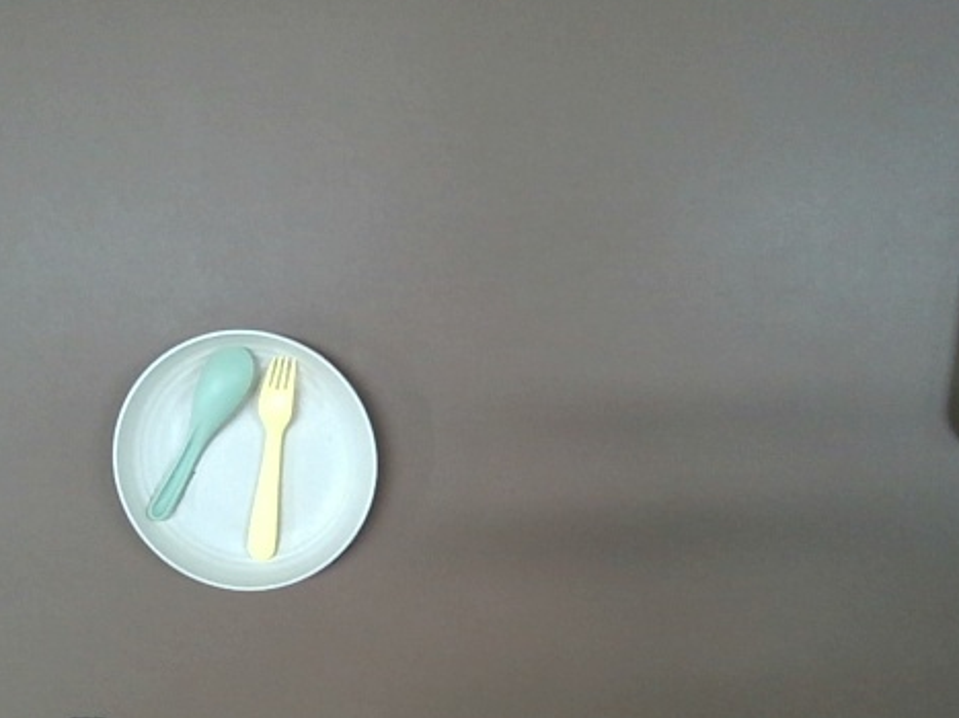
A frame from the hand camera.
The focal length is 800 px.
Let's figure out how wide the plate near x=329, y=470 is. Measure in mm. The plate near x=329, y=470: about 200 mm.
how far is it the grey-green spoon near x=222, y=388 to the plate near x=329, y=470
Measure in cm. I'd say 10.2 cm.
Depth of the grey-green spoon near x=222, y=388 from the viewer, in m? Looks like 0.588 m.
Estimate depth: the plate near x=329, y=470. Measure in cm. Looks like 61.9 cm.
